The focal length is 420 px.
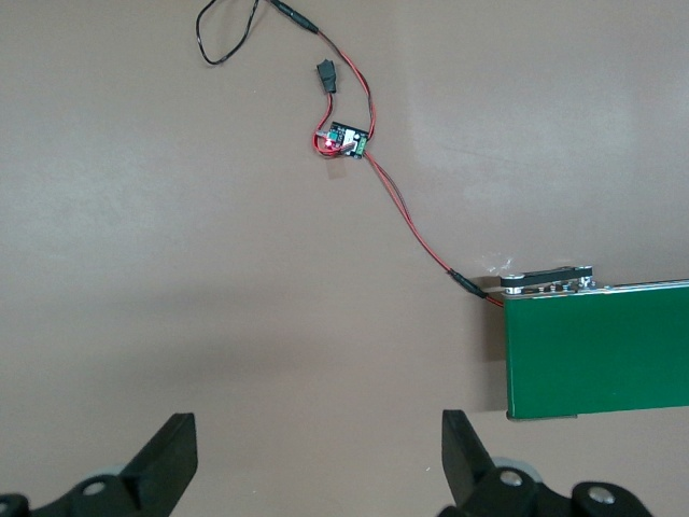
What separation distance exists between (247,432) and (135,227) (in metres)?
0.319

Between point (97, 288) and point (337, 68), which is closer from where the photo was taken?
point (337, 68)

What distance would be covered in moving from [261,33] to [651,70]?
495 millimetres

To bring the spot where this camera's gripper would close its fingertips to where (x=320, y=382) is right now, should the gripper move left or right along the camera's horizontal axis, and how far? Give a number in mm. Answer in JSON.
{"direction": "left", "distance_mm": 28}

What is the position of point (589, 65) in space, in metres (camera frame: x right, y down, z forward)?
(0.305, -0.250, 0.522)

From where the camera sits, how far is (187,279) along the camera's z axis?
0.559 meters

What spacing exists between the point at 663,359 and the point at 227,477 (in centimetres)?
58.7

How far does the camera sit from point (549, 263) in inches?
21.71

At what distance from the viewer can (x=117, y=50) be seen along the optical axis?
0.527m

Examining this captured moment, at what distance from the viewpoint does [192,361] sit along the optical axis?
572 mm

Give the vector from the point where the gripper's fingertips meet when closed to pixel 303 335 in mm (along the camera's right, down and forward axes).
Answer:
(-51, 36, 402)

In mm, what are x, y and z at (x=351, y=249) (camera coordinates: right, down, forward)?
(5, -18, 552)

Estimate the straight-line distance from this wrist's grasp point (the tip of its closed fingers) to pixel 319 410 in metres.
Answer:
0.438

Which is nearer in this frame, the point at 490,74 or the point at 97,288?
the point at 490,74

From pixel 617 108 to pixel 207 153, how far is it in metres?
0.530

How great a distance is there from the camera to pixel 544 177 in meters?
0.539

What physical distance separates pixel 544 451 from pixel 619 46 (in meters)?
0.544

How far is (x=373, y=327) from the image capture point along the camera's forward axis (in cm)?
56.4

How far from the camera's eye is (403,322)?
0.563 metres

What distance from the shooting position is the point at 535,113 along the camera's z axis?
530 millimetres

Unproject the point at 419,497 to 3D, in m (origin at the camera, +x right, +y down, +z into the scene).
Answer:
(0.102, 0.333, 0.590)

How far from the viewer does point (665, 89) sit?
52.4 cm

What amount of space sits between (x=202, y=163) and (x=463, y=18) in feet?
1.240

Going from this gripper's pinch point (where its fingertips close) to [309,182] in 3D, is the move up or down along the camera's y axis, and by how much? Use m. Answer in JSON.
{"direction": "up", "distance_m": 0.167}
